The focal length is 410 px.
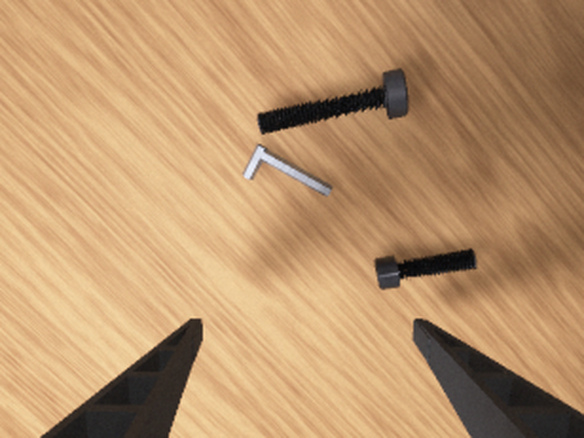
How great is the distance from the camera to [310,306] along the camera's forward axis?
0.172m

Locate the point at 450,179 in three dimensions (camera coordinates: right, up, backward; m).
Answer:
(0.056, 0.014, -0.150)

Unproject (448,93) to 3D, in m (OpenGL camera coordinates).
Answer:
(0.052, 0.042, -0.142)

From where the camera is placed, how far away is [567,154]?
0.143 metres

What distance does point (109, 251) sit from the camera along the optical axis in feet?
0.580

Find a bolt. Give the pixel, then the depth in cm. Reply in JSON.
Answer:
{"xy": [421, 266], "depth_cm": 15.1}

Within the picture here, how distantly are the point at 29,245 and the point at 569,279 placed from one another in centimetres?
22.5

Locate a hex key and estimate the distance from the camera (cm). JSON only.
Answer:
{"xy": [283, 167], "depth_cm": 15.2}

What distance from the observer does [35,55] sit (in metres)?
0.156

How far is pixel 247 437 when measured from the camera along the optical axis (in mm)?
196

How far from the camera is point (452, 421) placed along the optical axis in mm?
178

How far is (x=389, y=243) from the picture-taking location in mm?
160

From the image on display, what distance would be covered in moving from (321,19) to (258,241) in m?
0.084

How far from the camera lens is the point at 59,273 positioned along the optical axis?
18.3 centimetres

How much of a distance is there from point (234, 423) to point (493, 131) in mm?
170
